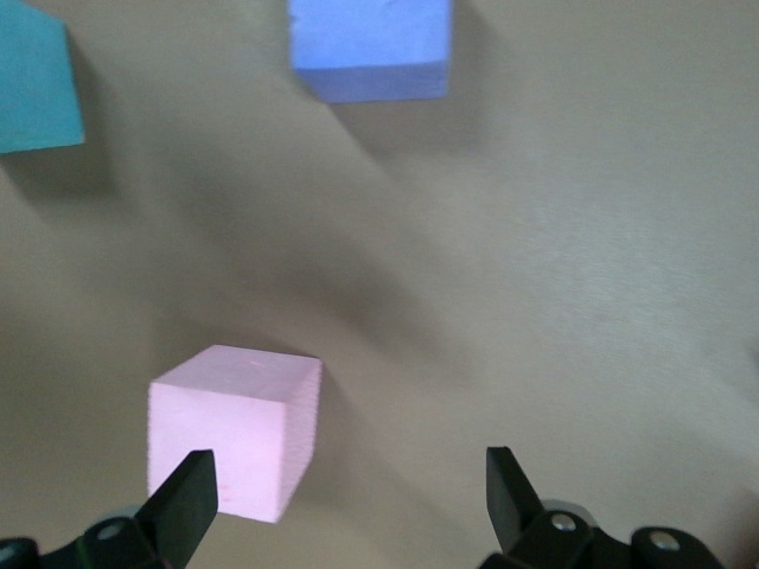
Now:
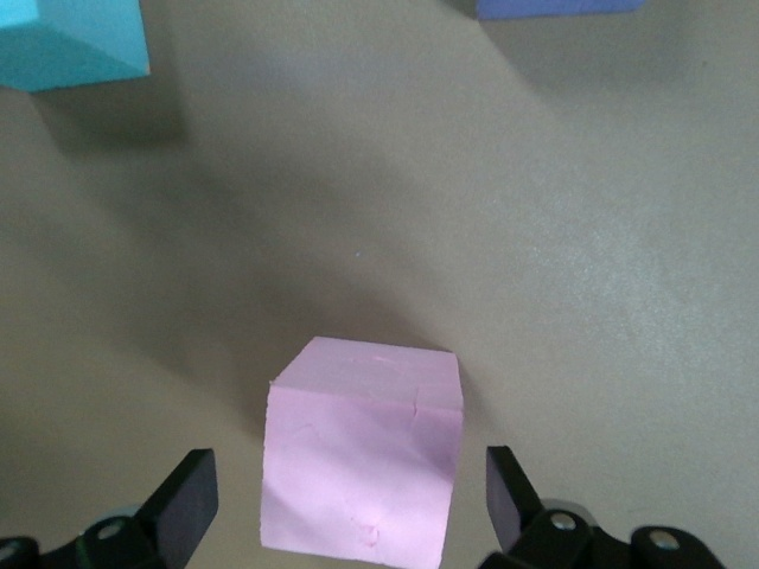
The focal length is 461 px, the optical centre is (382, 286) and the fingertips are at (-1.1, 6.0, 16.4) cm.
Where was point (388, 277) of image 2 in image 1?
[270, 300]
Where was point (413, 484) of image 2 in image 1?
[255, 454]
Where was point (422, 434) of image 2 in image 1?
[259, 418]
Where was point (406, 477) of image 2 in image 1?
[249, 449]
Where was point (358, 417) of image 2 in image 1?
[214, 405]
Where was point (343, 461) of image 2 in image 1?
[205, 438]
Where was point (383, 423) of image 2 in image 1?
[231, 410]
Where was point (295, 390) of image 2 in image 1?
[170, 386]
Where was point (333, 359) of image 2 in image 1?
[215, 363]
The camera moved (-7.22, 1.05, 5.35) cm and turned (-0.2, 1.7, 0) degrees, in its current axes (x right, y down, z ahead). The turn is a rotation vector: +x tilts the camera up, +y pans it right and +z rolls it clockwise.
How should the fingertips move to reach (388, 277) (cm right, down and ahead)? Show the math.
Match in image 1: (270, 300)
Lens distortion: small
Without the rotation = (270, 300) rotated by (0.2, -1.7, 0) degrees = (255, 298)
Disparity in x = 255 − 388 = -133 px
Pixels from centre = 255 − 382 = -127 px
Depth = (focal length × move right − pixels from centre × move ahead) / disparity = (461 × (-7.22) − (-127) × 5.35) / (-133) = (-3328.42 − (-679.45)) / (-133) = -2648.97 / (-133) = 19.9 cm
Right of the camera = (x − centre x) × depth / focal length = (388 − 382) × 19.9 / 461 = 0.3 cm
Down from the camera = (y − centre y) × depth / focal length = (277 − 286) × 19.9 / 461 = -0.4 cm
Offset = (right, down, depth) − fingertips = (0.3, -0.4, 19.9) − (-1.1, 6.0, 16.4) = (1.4, -6.4, 3.5) cm
Between the fingers? no
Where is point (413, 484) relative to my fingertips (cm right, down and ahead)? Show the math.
Match in image 1: (255, 454)
Lens distortion: small
Without the rotation = (255, 454) rotated by (0.2, -1.7, 0) degrees = (240, 454)
Disparity in x = 240 − 413 = -173 px
Pixels from centre = 240 − 382 = -142 px
Depth = (focal length × move right − pixels from centre × move ahead) / disparity = (461 × (-7.22) − (-142) × 5.35) / (-173) = (-3328.42 − (-759.7)) / (-173) = -2568.72 / (-173) = 14.8 cm
Right of the camera = (x − centre x) × depth / focal length = (413 − 382) × 14.8 / 461 = 1.0 cm
Down from the camera = (y − centre y) × depth / focal length = (484 − 286) × 14.8 / 461 = 6.4 cm
Offset = (right, down, depth) − fingertips = (1.0, 6.4, 14.8) − (-1.1, 6.0, 16.4) = (2.1, 0.4, -1.6) cm
Between the fingers? maybe
